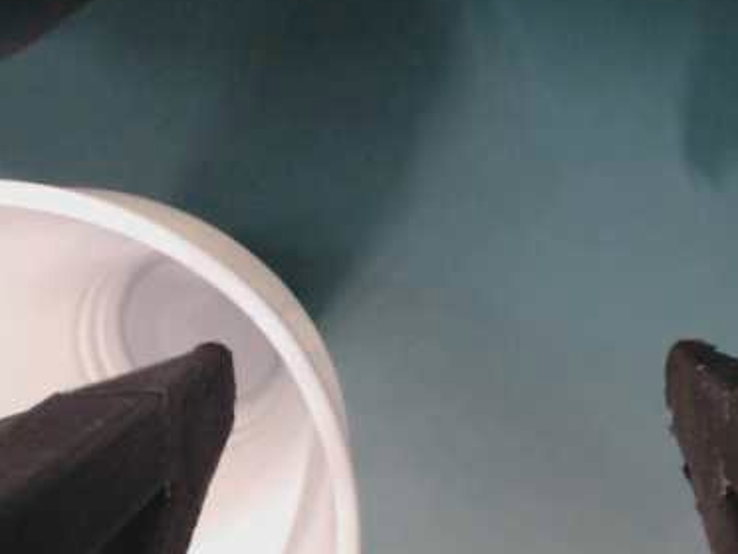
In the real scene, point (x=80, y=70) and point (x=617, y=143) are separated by 0.086m, point to point.
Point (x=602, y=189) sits 0.196m from the camera.
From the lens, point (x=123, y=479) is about 0.095m away.
